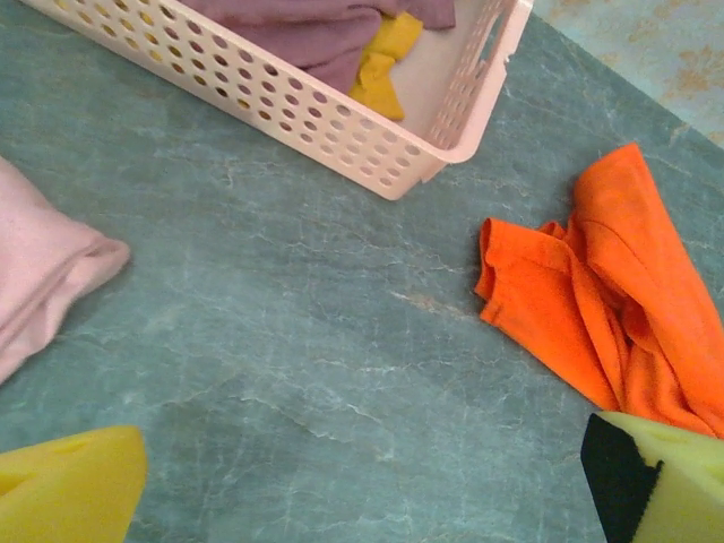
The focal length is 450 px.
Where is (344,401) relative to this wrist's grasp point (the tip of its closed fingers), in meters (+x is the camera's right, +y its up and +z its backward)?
(-0.009, -0.044, -0.179)

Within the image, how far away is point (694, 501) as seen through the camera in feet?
0.21

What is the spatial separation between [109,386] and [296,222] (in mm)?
144

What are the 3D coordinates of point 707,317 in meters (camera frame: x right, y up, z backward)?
(0.262, -0.033, -0.329)

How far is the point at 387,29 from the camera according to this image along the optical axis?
32.8 cm

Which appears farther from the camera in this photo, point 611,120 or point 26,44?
point 611,120

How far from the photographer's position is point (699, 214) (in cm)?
40.9

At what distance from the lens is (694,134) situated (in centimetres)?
43.7

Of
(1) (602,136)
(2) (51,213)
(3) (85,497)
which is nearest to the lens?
(3) (85,497)

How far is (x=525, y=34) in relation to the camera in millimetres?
403

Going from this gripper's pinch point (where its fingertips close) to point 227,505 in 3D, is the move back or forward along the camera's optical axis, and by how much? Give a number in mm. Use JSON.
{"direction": "forward", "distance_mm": 147}

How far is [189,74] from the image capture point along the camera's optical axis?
0.27 m

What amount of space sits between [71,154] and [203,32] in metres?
0.11

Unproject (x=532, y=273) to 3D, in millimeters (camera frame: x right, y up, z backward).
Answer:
(130, 0, -327)

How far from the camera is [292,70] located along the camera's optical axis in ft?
0.74

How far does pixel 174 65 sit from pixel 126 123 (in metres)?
0.05

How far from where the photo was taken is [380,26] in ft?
1.06

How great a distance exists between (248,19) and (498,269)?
22.2 cm

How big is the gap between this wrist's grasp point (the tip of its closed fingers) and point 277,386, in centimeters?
18.0

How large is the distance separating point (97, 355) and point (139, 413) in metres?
0.04

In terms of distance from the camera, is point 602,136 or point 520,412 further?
point 602,136

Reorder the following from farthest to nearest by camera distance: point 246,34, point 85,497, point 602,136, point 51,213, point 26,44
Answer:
point 602,136 > point 26,44 > point 246,34 > point 51,213 > point 85,497

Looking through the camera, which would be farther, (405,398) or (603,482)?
(405,398)

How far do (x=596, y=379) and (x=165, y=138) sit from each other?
33.8 centimetres

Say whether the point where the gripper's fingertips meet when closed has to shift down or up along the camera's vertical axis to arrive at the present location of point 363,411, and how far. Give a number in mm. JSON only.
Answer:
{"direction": "down", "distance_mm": 51}

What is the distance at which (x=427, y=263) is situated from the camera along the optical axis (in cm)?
31.4

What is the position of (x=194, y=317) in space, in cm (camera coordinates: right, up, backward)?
(-9.5, -2.6, -26.0)
